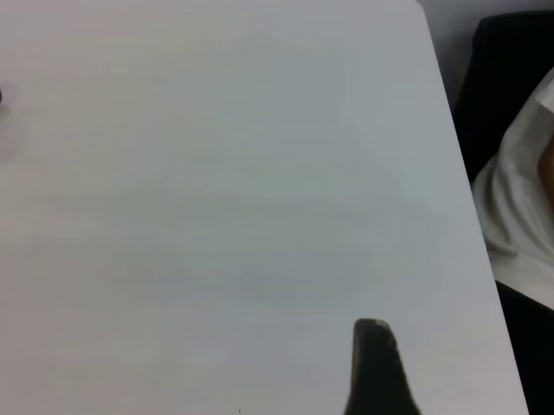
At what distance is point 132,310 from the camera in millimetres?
477

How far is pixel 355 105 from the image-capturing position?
2.056 feet

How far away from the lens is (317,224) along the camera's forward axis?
21.22 inches

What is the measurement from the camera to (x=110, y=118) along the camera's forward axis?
585 mm

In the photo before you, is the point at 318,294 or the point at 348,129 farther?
the point at 348,129

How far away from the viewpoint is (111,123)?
58.2 cm

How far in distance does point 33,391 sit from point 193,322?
0.14 meters

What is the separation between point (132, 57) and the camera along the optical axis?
2.080 feet

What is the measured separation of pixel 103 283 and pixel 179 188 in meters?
0.12

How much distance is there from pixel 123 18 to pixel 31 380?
446mm

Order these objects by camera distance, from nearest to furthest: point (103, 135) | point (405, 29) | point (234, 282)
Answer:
point (234, 282)
point (103, 135)
point (405, 29)

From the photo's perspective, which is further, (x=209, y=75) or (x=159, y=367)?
(x=209, y=75)

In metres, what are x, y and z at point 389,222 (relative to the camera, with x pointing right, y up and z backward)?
(0.122, -0.011, -0.548)

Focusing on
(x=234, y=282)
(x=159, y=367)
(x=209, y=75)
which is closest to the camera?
(x=159, y=367)

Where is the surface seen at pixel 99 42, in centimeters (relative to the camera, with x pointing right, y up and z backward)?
(-20.8, 20.5, -64.2)

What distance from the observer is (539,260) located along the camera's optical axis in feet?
2.39

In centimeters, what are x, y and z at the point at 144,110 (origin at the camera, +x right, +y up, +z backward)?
(-14.3, 11.5, -59.5)

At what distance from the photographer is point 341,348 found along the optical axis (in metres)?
0.47

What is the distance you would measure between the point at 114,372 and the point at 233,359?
0.10m

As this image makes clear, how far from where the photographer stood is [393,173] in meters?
0.58

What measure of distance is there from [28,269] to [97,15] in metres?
0.35
